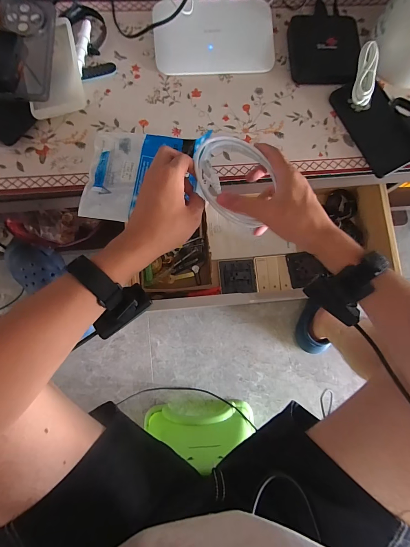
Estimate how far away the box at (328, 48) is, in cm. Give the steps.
Edge pixels: (322, 2), (322, 85)
Real size: about 14.1 cm
Size in pixels = 85 - 2 = 83 px
Focal length: about 280 px
Depth = focal length * real size / size in pixels = 280 * 14.1 / 83 = 47.6 cm
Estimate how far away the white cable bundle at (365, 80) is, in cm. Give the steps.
Edge pixels: (373, 40), (357, 111)
Real size: about 11.8 cm
Size in pixels = sqrt((373 - 357)^2 + (111 - 40)^2) = 73 px
Depth = focal length * real size / size in pixels = 280 * 11.8 / 73 = 45.3 cm
